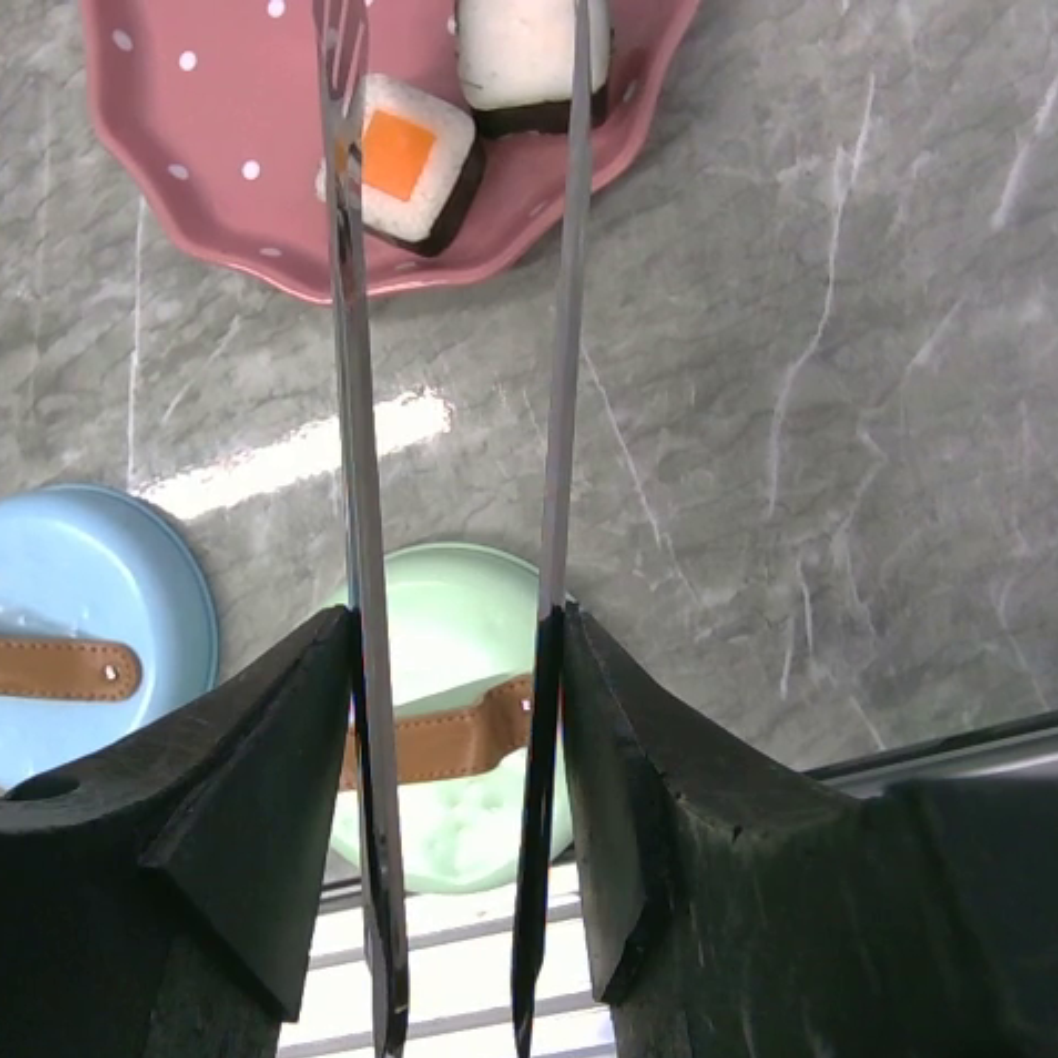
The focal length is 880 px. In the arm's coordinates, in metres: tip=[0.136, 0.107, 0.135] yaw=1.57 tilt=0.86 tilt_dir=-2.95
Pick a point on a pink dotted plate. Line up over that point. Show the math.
Pink dotted plate: at (205, 98)
Spot straight below the gripper: (561, 570)
Error right in the image ≈ -0.118 m
Error up in the image ≈ 0.155 m
Image right, in the arm's axes = (cos(yaw), sin(yaw)) = (cos(1.57), sin(1.57)) = (0.001, 1.000)
Image up, in the arm's axes = (-sin(yaw), cos(yaw)) = (-1.000, 0.001)
Move = error right × image right + error up × image up = -0.118 × (0.001, 1.000) + 0.155 × (-1.000, 0.001) = (-0.155, -0.118) m
Target = tip + move = (0.136, 0.107) + (-0.155, -0.118) = (-0.019, -0.011) m
Distance to move = √((-0.155)² + (-0.118)²) = 0.195 m
Lined up before moving (within 0.02 m)? 0.195 ≥ 0.02, so no
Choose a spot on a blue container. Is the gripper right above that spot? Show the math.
Blue container: at (65, 560)
Spot straight below the gripper: (561, 570)
Error right in the image ≈ -0.161 m
Error up in the image ≈ 0.002 m
Image right, in the arm's axes = (cos(yaw), sin(yaw)) = (cos(1.57), sin(1.57)) = (0.001, 1.000)
Image up, in the arm's axes = (-sin(yaw), cos(yaw)) = (-1.000, 0.001)
Move = error right × image right + error up × image up = -0.161 × (0.001, 1.000) + 0.002 × (-1.000, 0.001) = (-0.002, -0.161) m
Target = tip + move = (0.136, 0.107) + (-0.002, -0.161) = (0.134, -0.054) m
Distance to move = √((-0.002)² + (-0.161)²) = 0.161 m
Lined up (within 0.02 m)? 0.161 ≥ 0.02, so no
